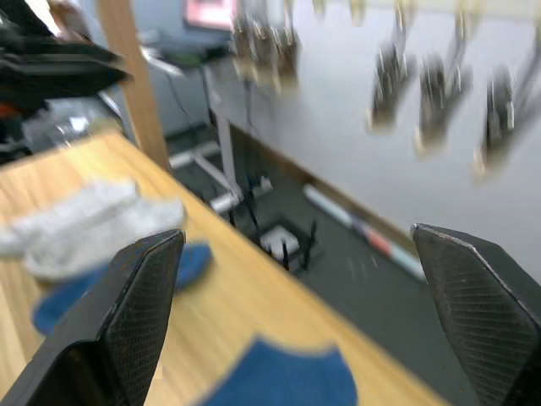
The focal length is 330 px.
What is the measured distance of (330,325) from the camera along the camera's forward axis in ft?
1.052

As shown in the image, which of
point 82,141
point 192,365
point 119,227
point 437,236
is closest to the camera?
point 437,236

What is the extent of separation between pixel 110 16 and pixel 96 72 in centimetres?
32.0

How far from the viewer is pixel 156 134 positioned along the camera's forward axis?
0.578m

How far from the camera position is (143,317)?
73mm

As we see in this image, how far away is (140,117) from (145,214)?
0.201 m

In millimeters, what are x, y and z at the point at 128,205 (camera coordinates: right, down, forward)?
(-198, 6, 458)

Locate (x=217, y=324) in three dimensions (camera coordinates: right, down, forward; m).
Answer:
(-0.052, 0.120, 0.323)

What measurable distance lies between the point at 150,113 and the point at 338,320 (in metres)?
0.445

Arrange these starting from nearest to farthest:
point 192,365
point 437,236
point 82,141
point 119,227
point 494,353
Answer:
1. point 494,353
2. point 437,236
3. point 192,365
4. point 119,227
5. point 82,141

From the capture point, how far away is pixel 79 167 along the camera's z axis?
565 millimetres

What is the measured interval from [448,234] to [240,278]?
30.0 centimetres

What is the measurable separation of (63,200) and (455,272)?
0.538 metres

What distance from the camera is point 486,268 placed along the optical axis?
7.1 cm

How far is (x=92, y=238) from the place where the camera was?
41.1 cm

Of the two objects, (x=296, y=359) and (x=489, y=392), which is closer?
(x=489, y=392)

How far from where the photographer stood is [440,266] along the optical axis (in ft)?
0.296

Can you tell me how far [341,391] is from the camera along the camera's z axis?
0.896ft

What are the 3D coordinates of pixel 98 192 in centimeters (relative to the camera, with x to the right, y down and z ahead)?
(-25.7, -1.4, 48.9)

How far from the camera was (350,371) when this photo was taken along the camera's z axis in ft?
0.931

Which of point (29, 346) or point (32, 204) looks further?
point (32, 204)

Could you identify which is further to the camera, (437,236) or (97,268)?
(97,268)

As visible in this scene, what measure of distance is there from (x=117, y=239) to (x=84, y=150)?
29.7 centimetres
